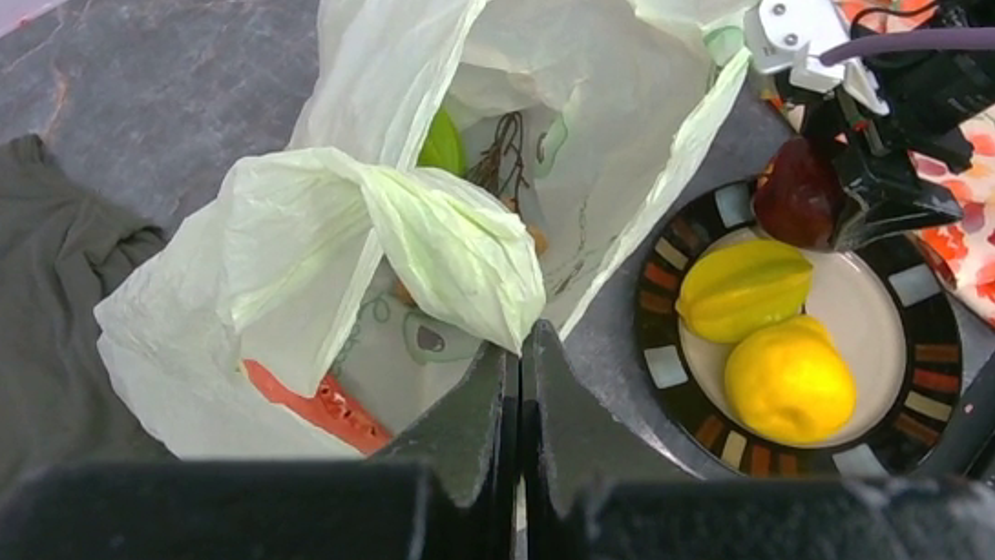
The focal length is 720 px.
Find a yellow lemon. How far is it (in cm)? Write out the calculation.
Pixel: (789, 385)
Edges: (757, 330), (819, 440)
Size in pixels = √((819 − 757)² + (440 − 330)²) = 126 px
Physical size ≈ 7.3 cm
Depth = focal length × physical size ÷ size in pixels = 720 × 7.3 ÷ 126 = 41.7 cm
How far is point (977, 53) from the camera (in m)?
0.338
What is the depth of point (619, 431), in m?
0.091
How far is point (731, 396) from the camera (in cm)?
44.5
